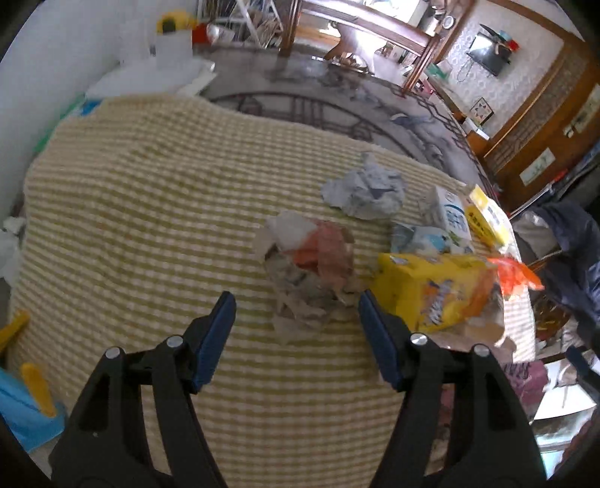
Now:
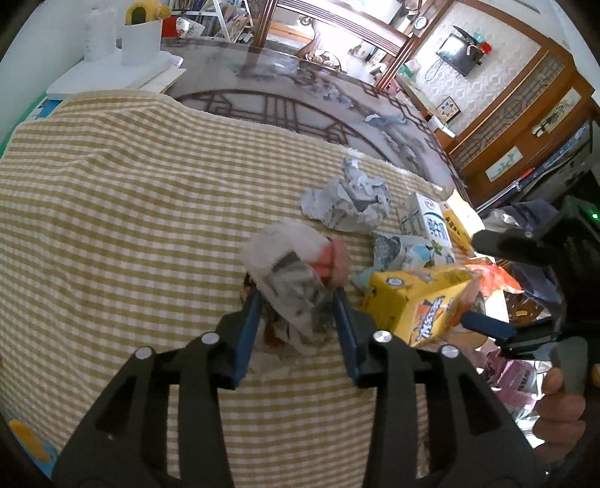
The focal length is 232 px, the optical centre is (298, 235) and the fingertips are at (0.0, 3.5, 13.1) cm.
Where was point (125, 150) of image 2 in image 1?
[163, 143]
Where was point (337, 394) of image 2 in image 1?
[345, 373]
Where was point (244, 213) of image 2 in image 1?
[270, 200]
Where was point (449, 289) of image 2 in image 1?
[458, 274]
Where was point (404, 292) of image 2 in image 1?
[406, 270]
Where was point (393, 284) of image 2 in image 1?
[398, 263]
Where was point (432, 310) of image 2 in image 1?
[441, 294]
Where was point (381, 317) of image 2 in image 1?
[386, 295]
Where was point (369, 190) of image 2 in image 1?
[386, 180]
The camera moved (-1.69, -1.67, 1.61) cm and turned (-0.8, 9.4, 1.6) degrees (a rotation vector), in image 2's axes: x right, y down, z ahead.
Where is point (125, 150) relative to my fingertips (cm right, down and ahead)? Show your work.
In image 1: (163, 143)
Lens distortion: too large to triangulate
Estimated depth ≈ 15.2 cm
Right of the camera ≈ -15.4 cm
Down from the camera ≈ -7.5 cm
From the fingertips = (right, down, depth) − fingertips = (-15.4, -7.5, 15.2) − (0.0, 3.5, 13.1) = (-15.4, -11.0, 2.1) cm
Would closing now pinch that exact spot? no
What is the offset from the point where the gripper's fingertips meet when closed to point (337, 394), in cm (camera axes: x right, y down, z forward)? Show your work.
In image 1: (345, 373)
Lens distortion: too large to triangulate
Estimated depth ≈ 15.0 cm
Right of the camera ≈ 3.1 cm
Down from the camera ≈ 12.6 cm
From the fingertips = (right, down, depth) − fingertips = (3.1, 12.6, 15.0) − (0.0, 3.5, 13.1) = (3.1, 9.1, 1.9) cm
Would closing now pinch that exact spot? no
